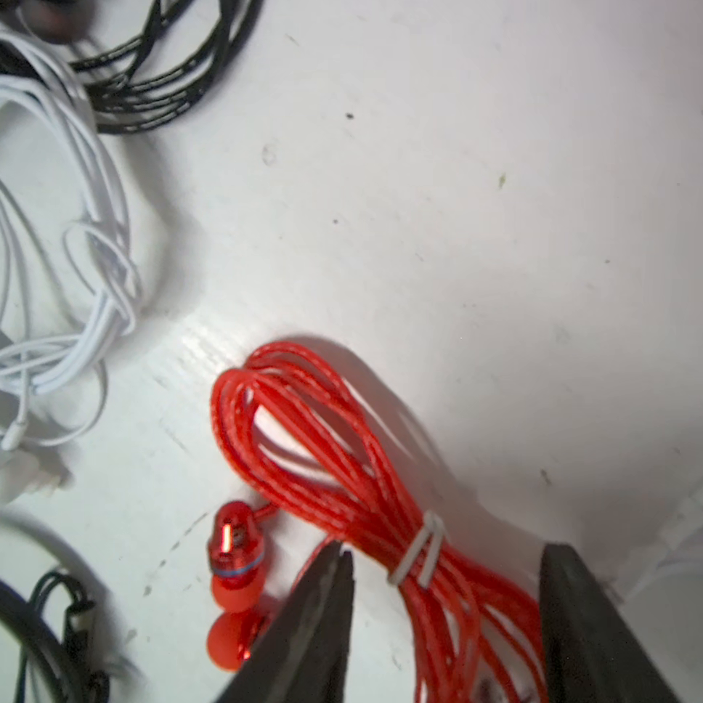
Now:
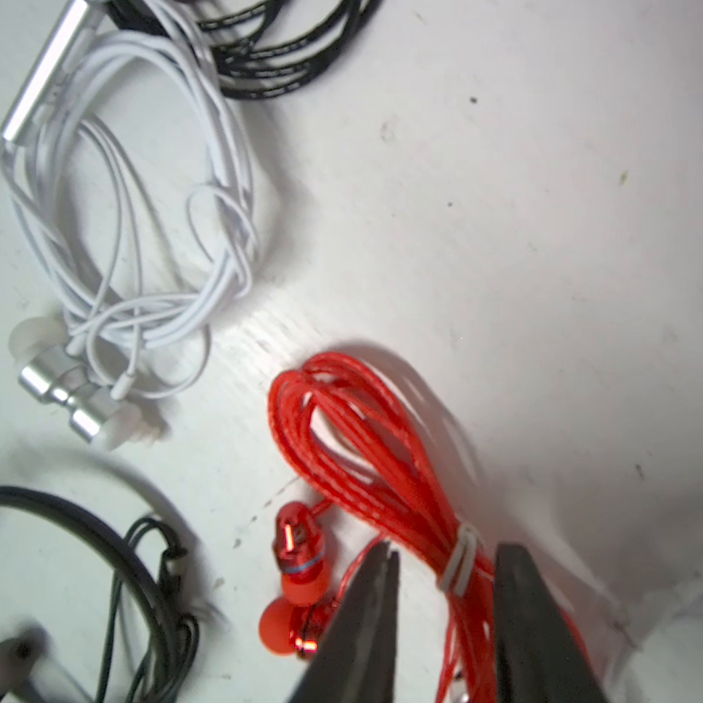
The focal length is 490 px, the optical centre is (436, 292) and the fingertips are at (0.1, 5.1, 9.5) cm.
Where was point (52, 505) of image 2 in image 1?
out of view
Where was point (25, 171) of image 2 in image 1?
out of view
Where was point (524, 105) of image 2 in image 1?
[400, 117]
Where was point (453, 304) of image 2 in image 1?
[347, 322]
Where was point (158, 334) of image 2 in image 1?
[47, 378]
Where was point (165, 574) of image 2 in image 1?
[70, 632]
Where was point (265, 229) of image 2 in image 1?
[152, 262]
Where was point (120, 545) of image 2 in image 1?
[20, 607]
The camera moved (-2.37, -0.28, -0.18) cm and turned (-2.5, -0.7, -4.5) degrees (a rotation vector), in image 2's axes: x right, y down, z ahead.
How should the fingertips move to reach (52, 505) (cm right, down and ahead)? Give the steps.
Match in image 1: out of view, so can't triangulate
Depth ≈ 11.8 cm
Right of the camera ≈ -9.3 cm
Down from the camera ≈ 4.8 cm
Offset = (right, down, depth) - fingertips = (-9.3, 4.8, 11.8) - (0.1, 5.1, 9.5) = (-9.4, -0.3, 2.3) cm
If I closed now, would that point be between the fingertips? no
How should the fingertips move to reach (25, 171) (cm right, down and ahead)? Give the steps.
Match in image 1: out of view, so can't triangulate
Depth ≈ 12.1 cm
Right of the camera ≈ -10.2 cm
Down from the camera ≈ -2.8 cm
Offset = (right, down, depth) - fingertips = (-10.2, -2.8, 12.1) - (0.1, 5.1, 9.5) = (-10.3, -7.9, 2.6) cm
If I closed now, would that point be between the fingertips? no
